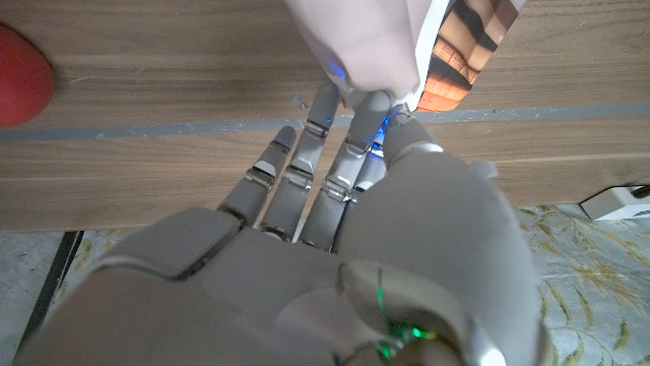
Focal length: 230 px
Say which is nearer to the lens: the surface at [547, 51] or the surface at [205, 31]. Tell me briefly.
Looks like the surface at [205, 31].

whats closer to the camera the surface at [312, 96] or the surface at [190, 166]
Tell me briefly.
The nearer one is the surface at [312, 96].

Farther one, the surface at [594, 13] or the surface at [523, 203]? Tell me briefly.
The surface at [523, 203], it's more distant.

the depth at the surface at [330, 162]? Tell me briefly.
About 36.2 cm.

Estimate, in the real 3D scene, the distance from the surface at [190, 166] to the surface at [330, 162]. Tell me briefly.
I'd say 21.6 cm.

Distance of the surface at [523, 203] relative to the surface at [594, 13]? Tell me briefly.
About 41.9 cm.

